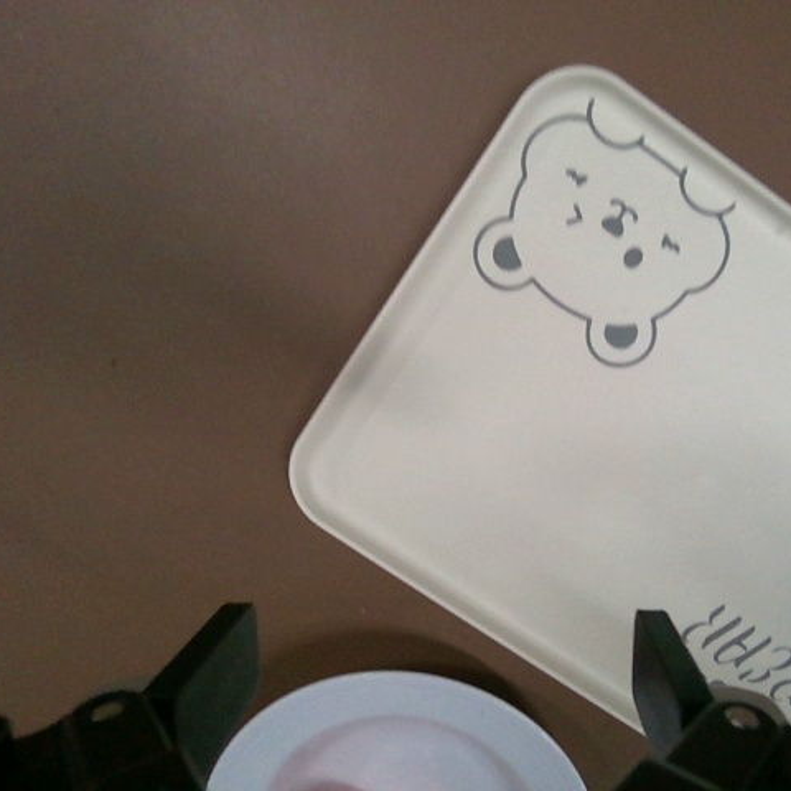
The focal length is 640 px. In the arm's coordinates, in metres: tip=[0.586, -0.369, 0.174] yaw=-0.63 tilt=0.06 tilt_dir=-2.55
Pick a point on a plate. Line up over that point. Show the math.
Plate: pixel (361, 732)
Where the gripper would land: (474, 471)
Error right in the image: about -0.065 m
Error up in the image: about -0.148 m
Image right, in the arm's axes = (cos(yaw), sin(yaw)) = (cos(-0.63), sin(-0.63)) = (0.808, -0.589)
Image up, in the arm's axes = (-sin(yaw), cos(yaw)) = (0.589, 0.808)
Move = error right * image right + error up * image up = -0.065 * (0.808, -0.589) + (-0.148) * (0.589, 0.808) = (-0.140, -0.081) m
Target = tip + move = (0.586, -0.369) + (-0.140, -0.081) = (0.446, -0.450) m
Distance to move = sqrt((-0.140)^2 + (-0.081)^2) = 0.162 m
Lined up before moving (within 0.02 m)? 0.162 >= 0.02, so no
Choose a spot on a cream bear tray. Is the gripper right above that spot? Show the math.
Cream bear tray: pixel (630, 394)
Where the gripper would land: (474, 471)
Error right in the image: about 0.082 m
Error up in the image: about 0.041 m
Image right, in the arm's axes = (cos(yaw), sin(yaw)) = (cos(-0.63), sin(-0.63)) = (0.808, -0.589)
Image up, in the arm's axes = (-sin(yaw), cos(yaw)) = (0.589, 0.808)
Move = error right * image right + error up * image up = 0.082 * (0.808, -0.589) + 0.041 * (0.589, 0.808) = (0.090, -0.015) m
Target = tip + move = (0.586, -0.369) + (0.090, -0.015) = (0.676, -0.384) m
Distance to move = sqrt(0.090^2 + (-0.015)^2) = 0.091 m
Lined up (within 0.02 m)? 0.091 >= 0.02, so no
